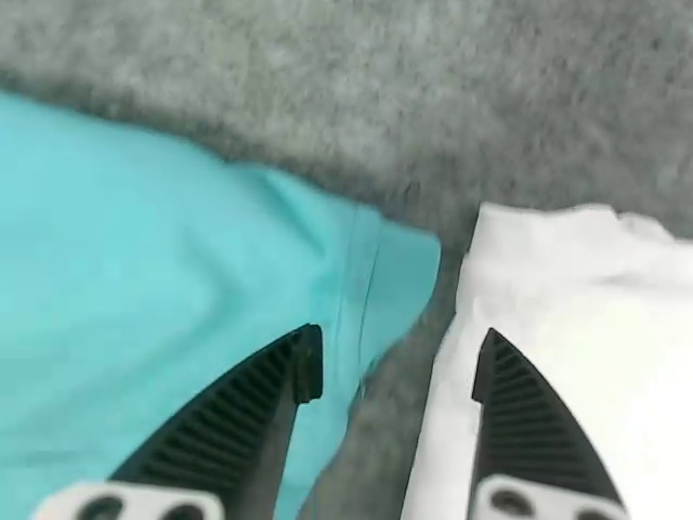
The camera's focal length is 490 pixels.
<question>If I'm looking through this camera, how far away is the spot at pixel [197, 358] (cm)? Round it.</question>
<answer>Approx. 18cm.</answer>
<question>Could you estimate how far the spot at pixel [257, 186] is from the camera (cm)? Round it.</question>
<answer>Approx. 16cm.</answer>
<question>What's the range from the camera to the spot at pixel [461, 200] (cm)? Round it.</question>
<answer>Approx. 17cm.</answer>
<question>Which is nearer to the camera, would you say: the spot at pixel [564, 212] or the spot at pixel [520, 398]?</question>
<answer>The spot at pixel [520, 398].</answer>
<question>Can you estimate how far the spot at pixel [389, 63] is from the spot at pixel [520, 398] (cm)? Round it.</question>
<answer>Approx. 11cm.</answer>
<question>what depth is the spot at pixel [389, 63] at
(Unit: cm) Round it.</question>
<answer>Approx. 16cm.</answer>
